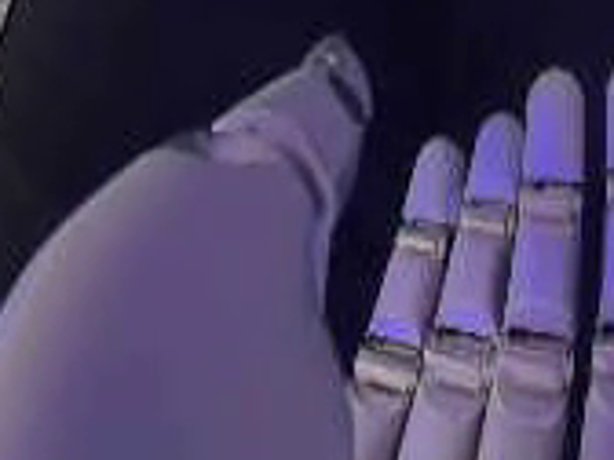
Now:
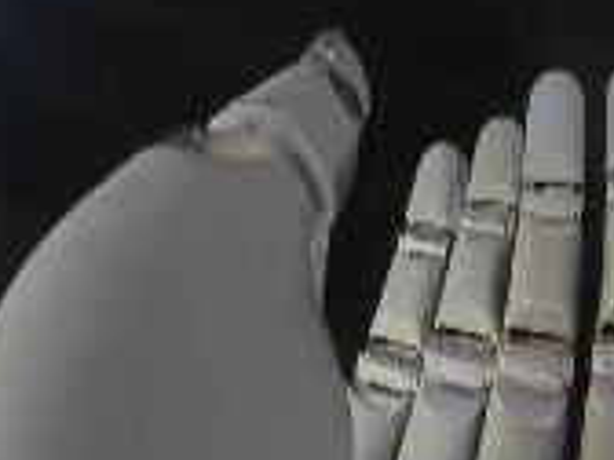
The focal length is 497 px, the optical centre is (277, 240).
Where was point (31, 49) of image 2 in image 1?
[88, 76]
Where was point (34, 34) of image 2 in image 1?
[91, 61]
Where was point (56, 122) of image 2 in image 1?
[119, 146]
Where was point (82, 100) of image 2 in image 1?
[144, 123]
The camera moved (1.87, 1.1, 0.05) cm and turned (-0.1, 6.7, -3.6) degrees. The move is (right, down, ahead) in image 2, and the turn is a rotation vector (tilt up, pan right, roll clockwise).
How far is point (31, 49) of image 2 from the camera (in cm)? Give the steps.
In image 1: (88, 76)
Lens distortion: too large to triangulate
Depth ≈ 85.8 cm
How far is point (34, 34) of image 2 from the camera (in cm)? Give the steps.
In image 1: (91, 61)
Lens distortion: too large to triangulate
Depth ≈ 86.8 cm
